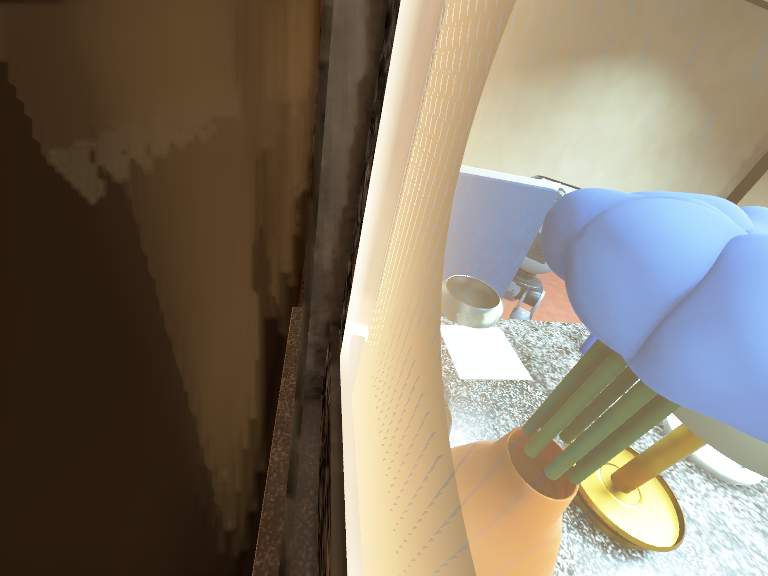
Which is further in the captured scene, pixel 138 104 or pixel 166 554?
pixel 166 554

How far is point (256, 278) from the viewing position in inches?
21.75

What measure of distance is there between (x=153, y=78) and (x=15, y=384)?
6.85 inches

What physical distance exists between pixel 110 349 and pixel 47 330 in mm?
43

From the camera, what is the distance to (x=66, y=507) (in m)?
0.14

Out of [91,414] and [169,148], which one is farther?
[169,148]

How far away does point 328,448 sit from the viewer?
53.6 centimetres

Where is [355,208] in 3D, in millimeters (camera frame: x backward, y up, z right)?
(-559, 148, -53)

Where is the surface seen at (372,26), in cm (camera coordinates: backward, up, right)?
(-40.9, 35.5, -1.6)

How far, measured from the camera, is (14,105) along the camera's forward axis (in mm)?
100

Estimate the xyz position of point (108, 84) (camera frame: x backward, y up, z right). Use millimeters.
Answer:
(-142, 96, -130)

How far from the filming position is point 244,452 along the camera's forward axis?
0.57m

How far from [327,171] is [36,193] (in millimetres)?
436

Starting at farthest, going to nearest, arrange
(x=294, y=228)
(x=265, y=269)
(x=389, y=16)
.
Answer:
(x=294, y=228) → (x=265, y=269) → (x=389, y=16)

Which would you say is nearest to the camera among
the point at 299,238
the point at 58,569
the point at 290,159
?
the point at 58,569

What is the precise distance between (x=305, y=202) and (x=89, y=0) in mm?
2346

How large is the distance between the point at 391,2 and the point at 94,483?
53.1 cm

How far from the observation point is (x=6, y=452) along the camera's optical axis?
0.11 meters

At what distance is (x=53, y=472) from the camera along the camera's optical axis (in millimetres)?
127

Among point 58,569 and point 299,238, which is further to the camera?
point 299,238

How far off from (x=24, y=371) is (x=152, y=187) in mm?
120

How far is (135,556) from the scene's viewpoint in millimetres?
200

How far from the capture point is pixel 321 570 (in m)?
0.49
